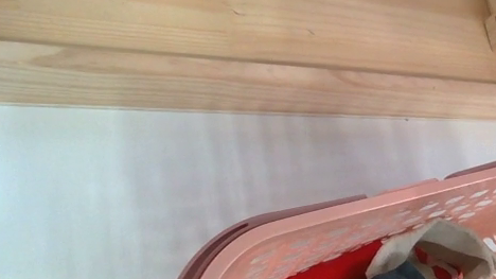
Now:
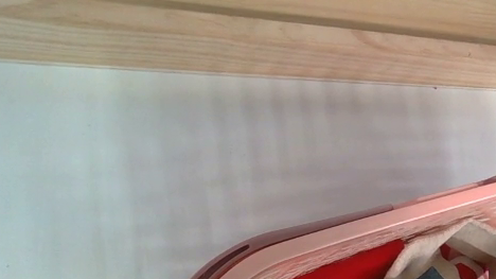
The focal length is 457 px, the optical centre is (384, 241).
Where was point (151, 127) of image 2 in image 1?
[155, 157]
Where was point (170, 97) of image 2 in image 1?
[172, 131]
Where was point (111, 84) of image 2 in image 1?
[121, 121]
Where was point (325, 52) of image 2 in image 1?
[308, 89]
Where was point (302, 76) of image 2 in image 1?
[288, 112]
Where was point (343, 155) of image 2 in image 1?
[327, 178]
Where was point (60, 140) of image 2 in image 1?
[76, 169]
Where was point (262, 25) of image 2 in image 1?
[252, 67]
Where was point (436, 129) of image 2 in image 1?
[409, 155]
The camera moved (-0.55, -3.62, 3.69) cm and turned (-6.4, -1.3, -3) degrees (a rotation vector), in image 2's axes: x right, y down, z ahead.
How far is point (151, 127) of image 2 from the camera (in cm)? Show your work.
Same point in image 1: (155, 157)
Lens distortion: small
With the camera's turn undone = (155, 157) rotated by (6.4, 1.3, 3) degrees = (168, 92)
Shift in y = 92 - 127 = -35 px
Pixels from centre = 92 - 241 = -149 px
Depth = (focal length * move down - pixels from centre * move ahead) / shift = (457 * (-3.62) - (-149) * 3.69) / (-35) = (-1654.34 - (-549.81)) / (-35) = -1104.53 / (-35) = 31.6 cm
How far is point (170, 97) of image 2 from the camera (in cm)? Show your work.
Same point in image 1: (172, 131)
Lens distortion: small
With the camera's turn undone = (172, 131) rotated by (6.4, 1.3, 3) degrees = (185, 66)
Shift in y = 66 - 97 = -31 px
Pixels from centre = 66 - 241 = -175 px
Depth = (focal length * move down - pixels from centre * move ahead) / shift = (457 * (-3.62) - (-175) * 3.69) / (-31) = (-1654.34 - (-645.75)) / (-31) = -1008.59 / (-31) = 32.5 cm
